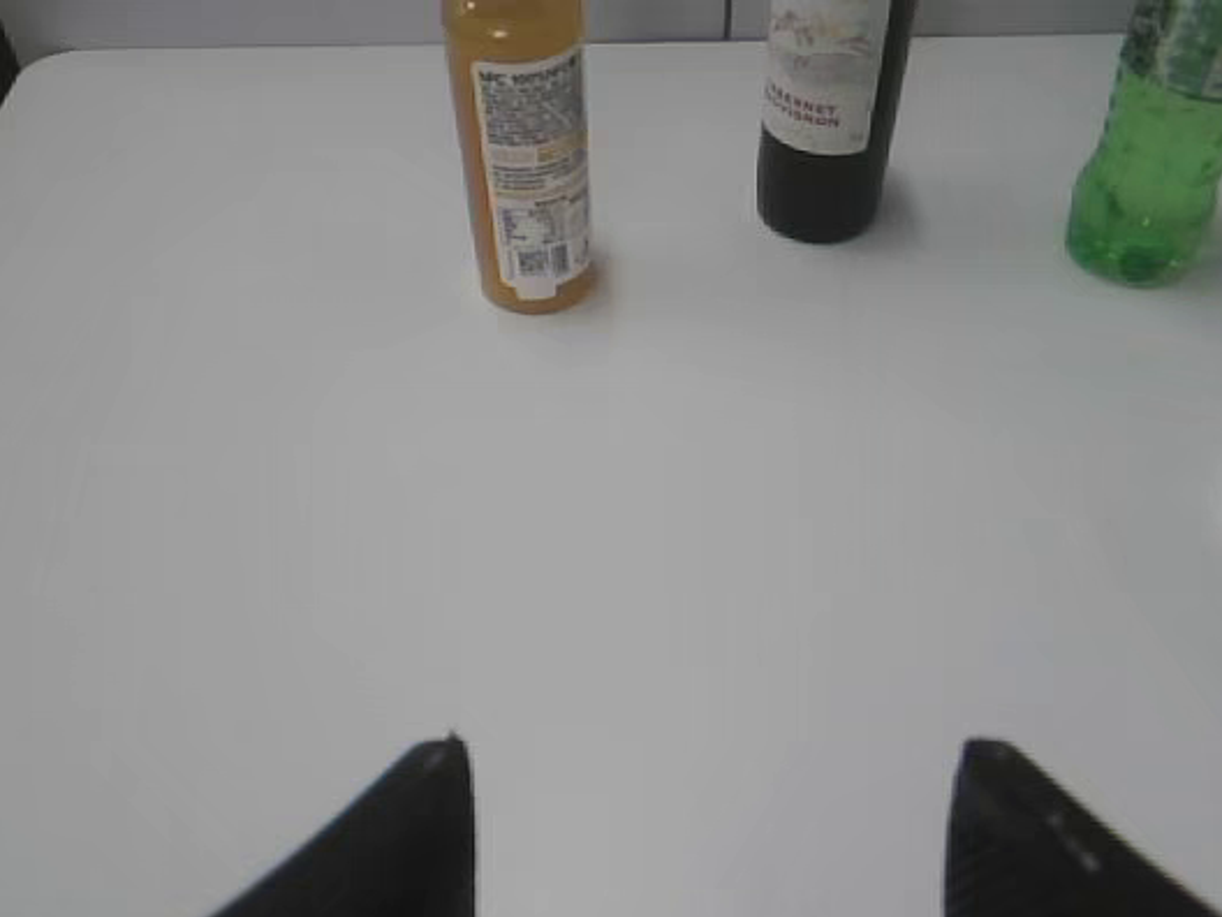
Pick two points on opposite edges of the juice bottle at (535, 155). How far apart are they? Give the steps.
Actual span ≈ 5.0 cm
Edges: (461, 158), (586, 154)
Span in the image = √((586 − 461)² + (158 − 154)²) = 125 px
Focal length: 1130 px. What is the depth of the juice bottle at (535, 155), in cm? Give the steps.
Distance = focal length × actual span ÷ span in the image = 1130 × 5.0 ÷ 125 = 45.2 cm
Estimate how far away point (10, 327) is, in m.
0.49
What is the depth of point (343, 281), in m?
0.52
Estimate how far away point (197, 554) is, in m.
0.42
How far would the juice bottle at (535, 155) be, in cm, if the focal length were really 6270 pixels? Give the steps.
Distance = focal length × actual span ÷ span in the image = 6270 × 5.0 ÷ 125 = 250.8 cm
